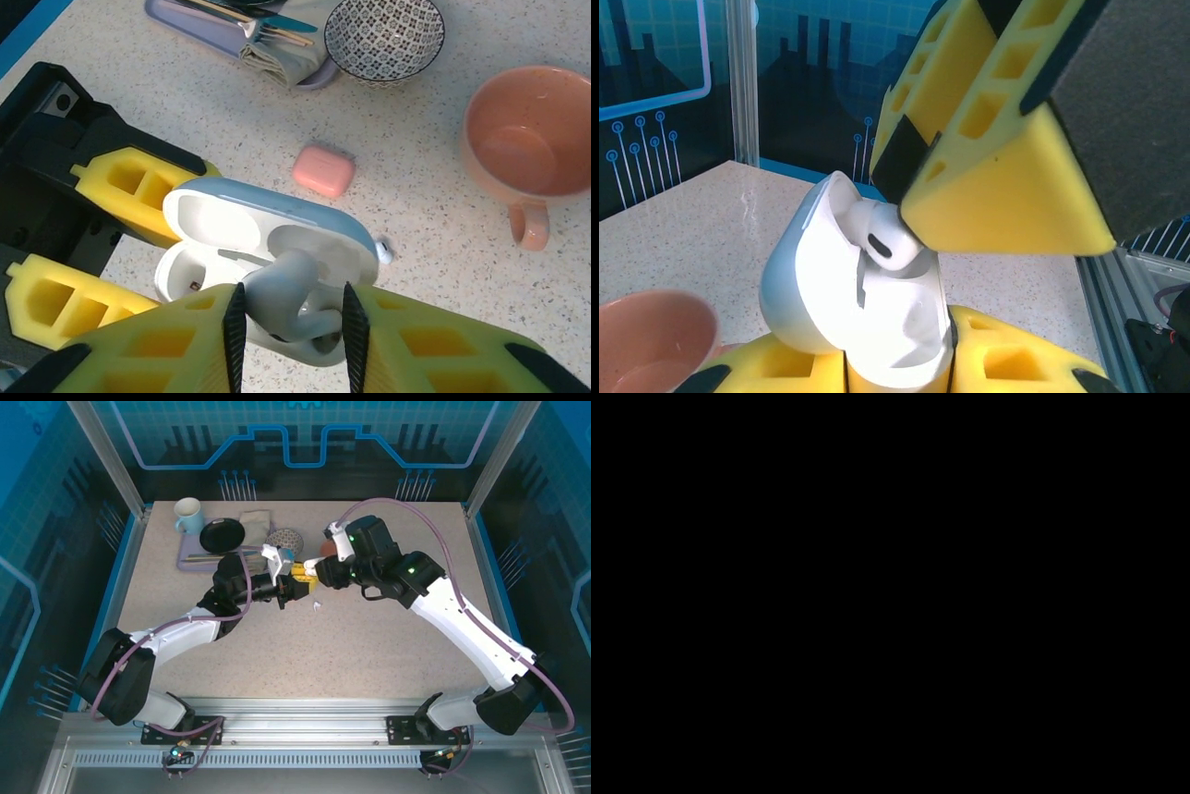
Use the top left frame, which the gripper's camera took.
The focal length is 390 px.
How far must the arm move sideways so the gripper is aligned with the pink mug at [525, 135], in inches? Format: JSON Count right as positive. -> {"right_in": 8.9}
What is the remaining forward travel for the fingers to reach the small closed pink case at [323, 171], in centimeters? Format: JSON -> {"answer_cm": 27.5}
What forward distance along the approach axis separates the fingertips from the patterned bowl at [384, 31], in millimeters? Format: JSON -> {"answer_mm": 387}
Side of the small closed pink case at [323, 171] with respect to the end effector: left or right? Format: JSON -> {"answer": "right"}
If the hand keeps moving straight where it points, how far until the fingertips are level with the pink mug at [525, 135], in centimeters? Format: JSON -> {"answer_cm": 27.5}
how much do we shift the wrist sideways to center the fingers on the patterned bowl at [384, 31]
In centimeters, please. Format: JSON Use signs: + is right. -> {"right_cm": 10.4}
